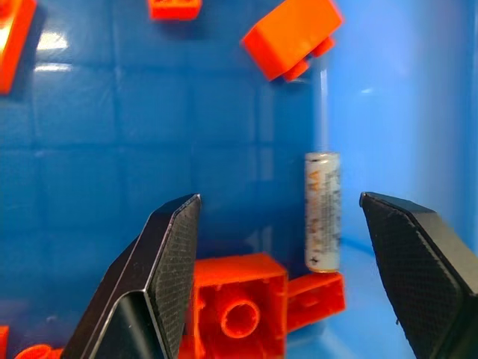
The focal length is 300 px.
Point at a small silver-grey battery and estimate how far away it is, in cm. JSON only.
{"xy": [323, 211], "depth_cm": 11.7}
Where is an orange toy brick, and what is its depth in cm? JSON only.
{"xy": [240, 303], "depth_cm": 10.3}
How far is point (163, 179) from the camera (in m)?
0.110
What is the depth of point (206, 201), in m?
0.116
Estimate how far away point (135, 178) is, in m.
0.106
